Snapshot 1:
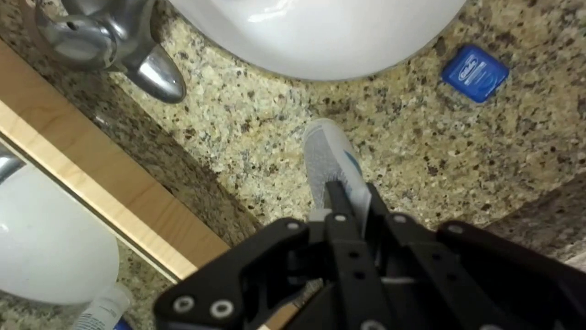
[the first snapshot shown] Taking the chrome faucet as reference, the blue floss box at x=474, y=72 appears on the right side in the photo.
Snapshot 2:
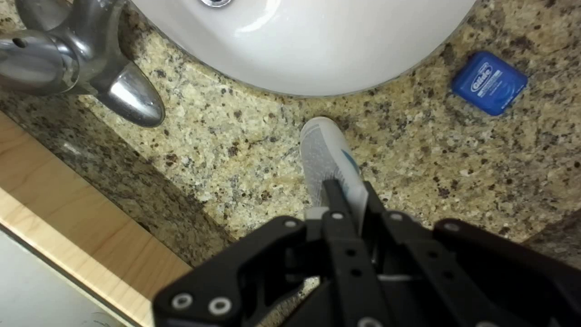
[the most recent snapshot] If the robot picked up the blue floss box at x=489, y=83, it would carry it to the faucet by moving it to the left in the frame.
